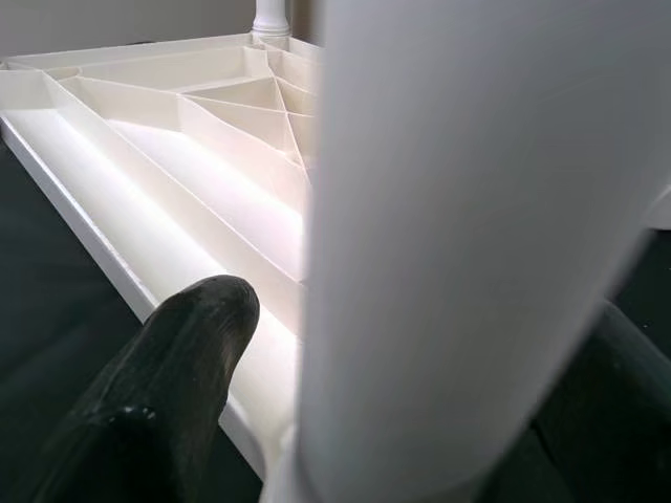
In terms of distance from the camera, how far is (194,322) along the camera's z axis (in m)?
0.070

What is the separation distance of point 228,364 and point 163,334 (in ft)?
0.052

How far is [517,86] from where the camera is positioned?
57 mm

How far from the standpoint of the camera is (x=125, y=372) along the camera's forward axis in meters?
0.060

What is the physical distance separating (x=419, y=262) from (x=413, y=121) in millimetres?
22

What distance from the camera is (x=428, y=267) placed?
6.7 centimetres

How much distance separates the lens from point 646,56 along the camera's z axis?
5.3 cm

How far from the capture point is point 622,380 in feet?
0.203

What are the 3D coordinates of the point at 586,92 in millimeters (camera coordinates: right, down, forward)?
(33, -20, 55)

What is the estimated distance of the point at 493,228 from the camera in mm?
60

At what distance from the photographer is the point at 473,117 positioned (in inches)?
2.37

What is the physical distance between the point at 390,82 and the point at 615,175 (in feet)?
0.119

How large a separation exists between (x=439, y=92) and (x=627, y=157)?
0.092 ft

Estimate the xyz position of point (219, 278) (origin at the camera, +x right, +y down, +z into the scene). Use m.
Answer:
(-0.025, 0.007, 0.092)

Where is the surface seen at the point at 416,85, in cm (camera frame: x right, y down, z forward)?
(1.2, -2.4, 6.3)

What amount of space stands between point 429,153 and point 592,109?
2.2cm

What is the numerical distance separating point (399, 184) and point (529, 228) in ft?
0.065

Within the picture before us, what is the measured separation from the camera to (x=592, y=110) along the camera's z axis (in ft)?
0.184
